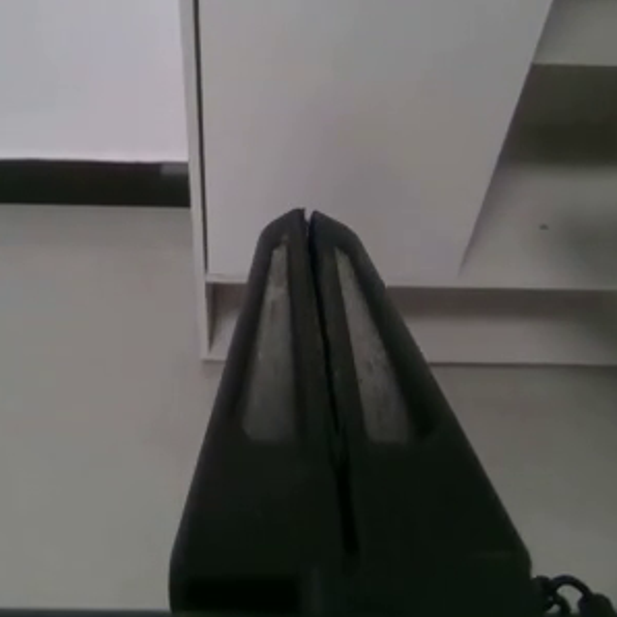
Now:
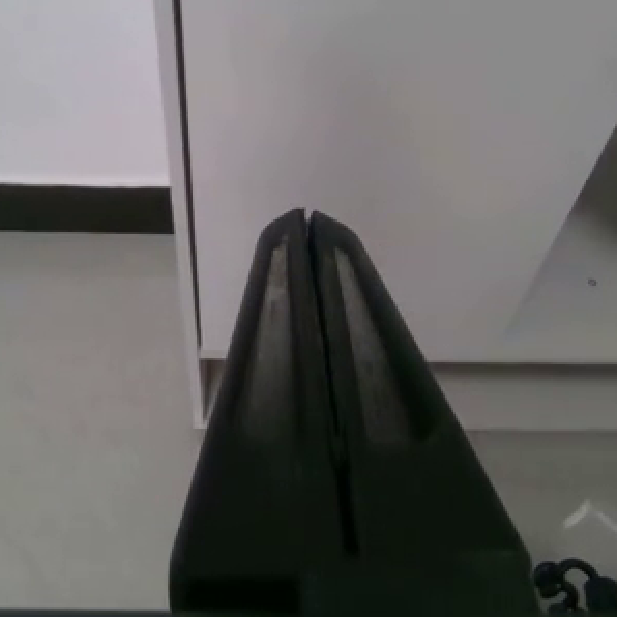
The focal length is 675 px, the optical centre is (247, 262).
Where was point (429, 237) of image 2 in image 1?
[397, 161]
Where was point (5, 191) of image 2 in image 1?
[36, 165]
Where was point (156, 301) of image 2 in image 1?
[168, 258]
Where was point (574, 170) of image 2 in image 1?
[506, 101]
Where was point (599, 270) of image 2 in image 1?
[546, 217]
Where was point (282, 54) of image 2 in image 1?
[280, 1]
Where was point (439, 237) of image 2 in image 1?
[405, 161]
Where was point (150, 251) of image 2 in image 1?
[163, 223]
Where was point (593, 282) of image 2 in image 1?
[541, 226]
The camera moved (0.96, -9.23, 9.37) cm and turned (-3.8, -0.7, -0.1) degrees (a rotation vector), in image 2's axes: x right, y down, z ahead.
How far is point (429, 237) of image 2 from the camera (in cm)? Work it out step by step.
Match in image 1: (397, 161)
Lens distortion: small
With the camera's turn undone = (397, 161) rotated by (3.8, 0.7, 0.1) degrees = (408, 115)
Shift in y = 115 - 237 = -122 px
Pixels from centre = 115 - 262 = -147 px
Depth = (focal length · move down - pixels from centre · move ahead) / shift = (675 · (-9.23) - (-147) · 9.37) / (-122) = (-6230.25 - (-1377.39)) / (-122) = -4852.86 / (-122) = 39.8 cm
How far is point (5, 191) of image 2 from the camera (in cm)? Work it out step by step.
Match in image 1: (36, 165)
Lens distortion: small
With the camera's turn undone = (36, 165) rotated by (3.8, 0.7, 0.1) degrees = (43, 119)
Shift in y = 119 - 191 = -72 px
Pixels from centre = 119 - 262 = -143 px
Depth = (focal length · move down - pixels from centre · move ahead) / shift = (675 · (-9.23) - (-143) · 9.37) / (-72) = (-6230.25 - (-1339.91)) / (-72) = -4890.34 / (-72) = 67.9 cm
